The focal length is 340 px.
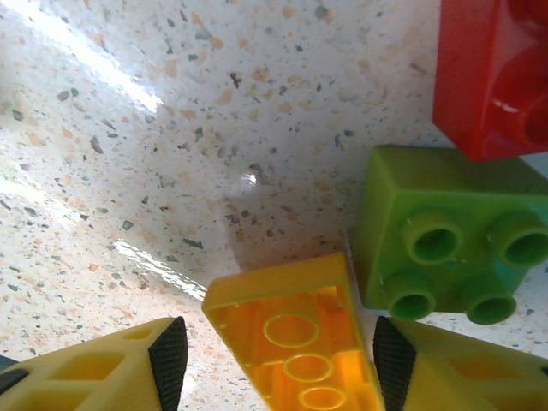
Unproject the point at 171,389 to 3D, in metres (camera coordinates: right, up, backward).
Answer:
(-0.025, -0.044, -0.082)

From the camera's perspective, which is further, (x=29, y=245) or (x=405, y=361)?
(x=29, y=245)

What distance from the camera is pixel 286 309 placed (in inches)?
2.97

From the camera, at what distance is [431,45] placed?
0.062 meters

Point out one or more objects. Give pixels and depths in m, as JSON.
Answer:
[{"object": "yellow brick", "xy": [296, 342], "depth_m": 0.079}, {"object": "red brick", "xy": [492, 73], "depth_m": 0.047}]

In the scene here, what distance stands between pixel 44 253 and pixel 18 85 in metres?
0.048

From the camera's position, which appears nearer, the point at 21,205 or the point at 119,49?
the point at 119,49

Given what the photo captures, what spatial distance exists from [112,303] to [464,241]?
0.101 m

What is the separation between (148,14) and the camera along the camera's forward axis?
0.061 metres

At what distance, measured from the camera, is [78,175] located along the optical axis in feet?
0.264

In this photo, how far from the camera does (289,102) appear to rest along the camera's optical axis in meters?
0.069

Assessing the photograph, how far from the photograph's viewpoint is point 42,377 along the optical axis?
0.061 meters

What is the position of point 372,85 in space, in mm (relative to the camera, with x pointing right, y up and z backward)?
(19, 25, -66)

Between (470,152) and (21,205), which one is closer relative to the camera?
(470,152)

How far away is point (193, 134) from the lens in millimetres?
73

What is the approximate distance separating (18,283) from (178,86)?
8.5cm

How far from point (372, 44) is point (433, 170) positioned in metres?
0.026

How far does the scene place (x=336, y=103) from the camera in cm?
6.9
